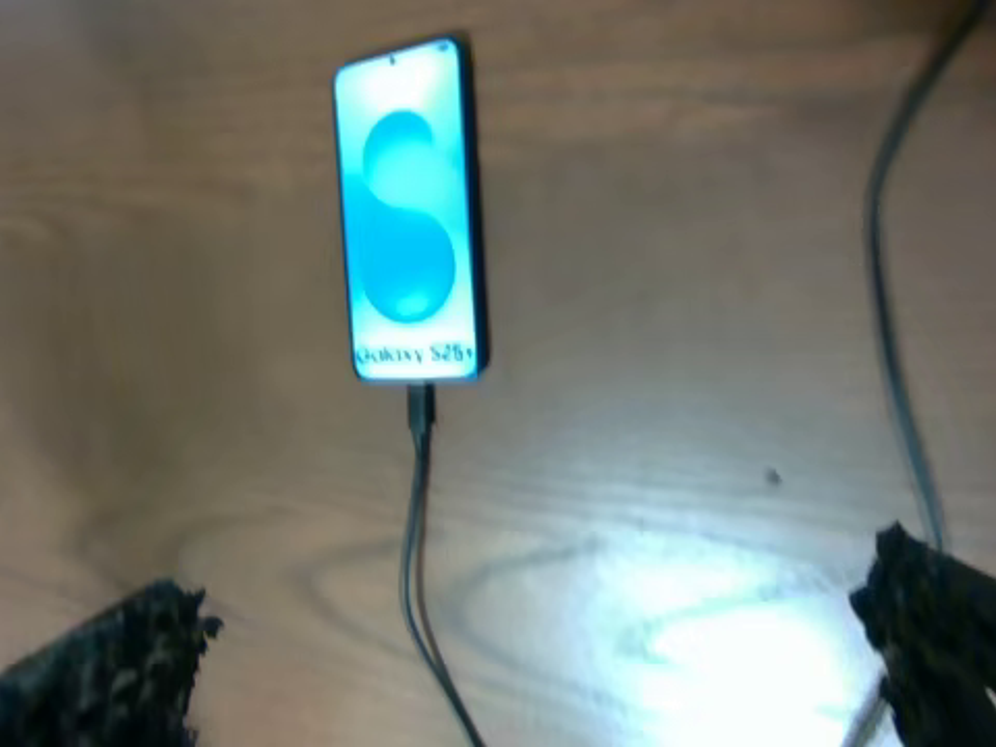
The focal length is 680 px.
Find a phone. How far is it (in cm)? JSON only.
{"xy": [411, 220], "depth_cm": 32.4}
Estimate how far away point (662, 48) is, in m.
0.276
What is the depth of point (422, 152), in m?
0.317
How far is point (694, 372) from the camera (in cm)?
28.4
